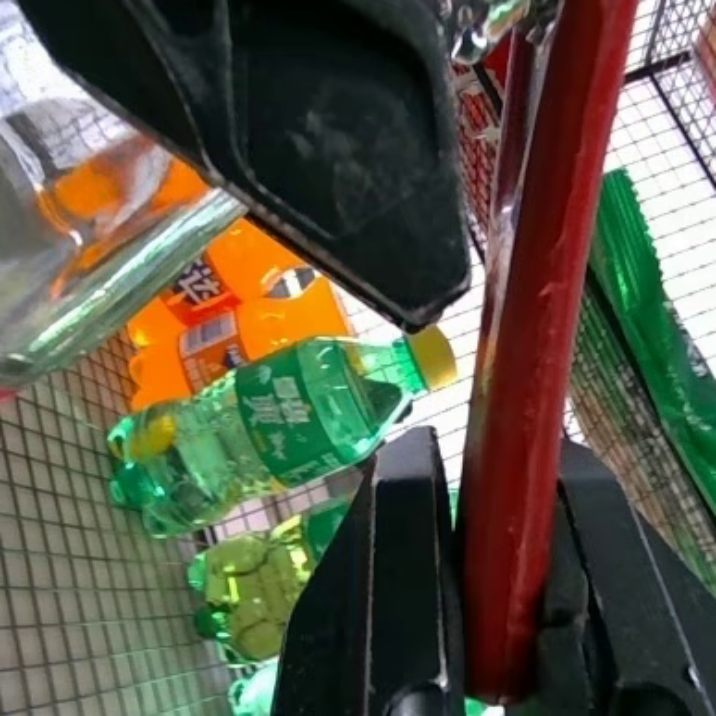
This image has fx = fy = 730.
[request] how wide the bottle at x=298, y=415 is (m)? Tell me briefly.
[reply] Close to 0.057 metres.
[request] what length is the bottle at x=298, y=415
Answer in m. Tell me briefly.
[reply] 0.161 metres.
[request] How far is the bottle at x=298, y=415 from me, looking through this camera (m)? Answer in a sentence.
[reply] That's 0.308 metres.
